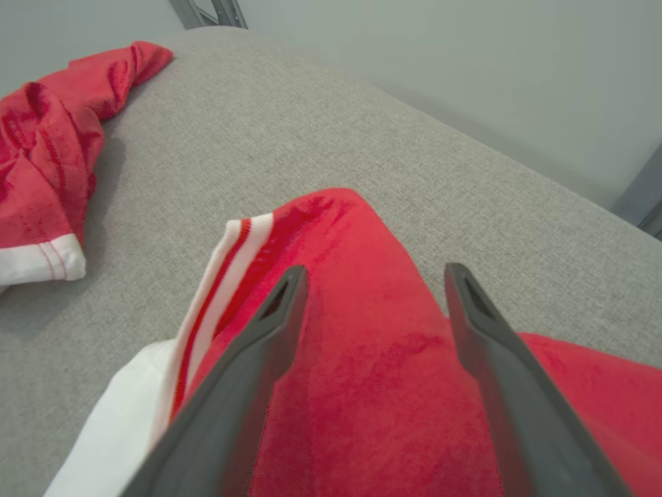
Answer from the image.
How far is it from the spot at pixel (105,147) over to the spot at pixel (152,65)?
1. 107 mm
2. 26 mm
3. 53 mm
1.
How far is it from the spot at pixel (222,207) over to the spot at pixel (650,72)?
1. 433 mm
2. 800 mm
1.
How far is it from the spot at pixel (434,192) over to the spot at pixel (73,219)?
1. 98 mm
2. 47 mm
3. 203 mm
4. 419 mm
3.
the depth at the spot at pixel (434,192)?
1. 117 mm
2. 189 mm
2.
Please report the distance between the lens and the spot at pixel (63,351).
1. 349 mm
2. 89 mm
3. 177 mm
3.
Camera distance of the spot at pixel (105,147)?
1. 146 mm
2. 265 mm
2.
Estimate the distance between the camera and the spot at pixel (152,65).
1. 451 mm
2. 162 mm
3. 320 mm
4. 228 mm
3.
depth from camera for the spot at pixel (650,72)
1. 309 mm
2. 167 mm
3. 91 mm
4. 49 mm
1.
